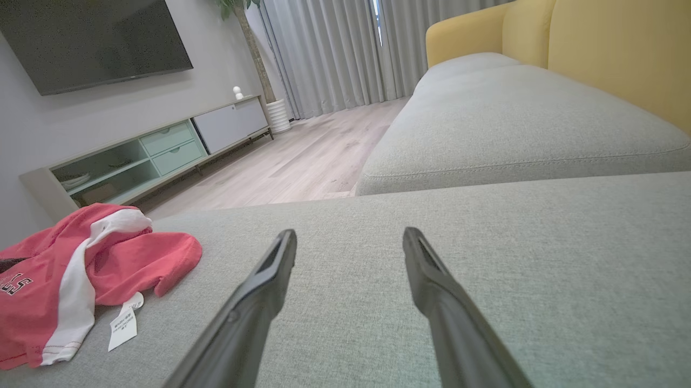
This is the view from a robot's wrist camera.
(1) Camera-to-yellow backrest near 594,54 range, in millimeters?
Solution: Somewhere near 718 mm.
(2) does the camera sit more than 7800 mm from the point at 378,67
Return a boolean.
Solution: False
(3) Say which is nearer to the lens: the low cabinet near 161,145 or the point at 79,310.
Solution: That's the point at 79,310.
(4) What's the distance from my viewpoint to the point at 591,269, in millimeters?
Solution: 166 mm.
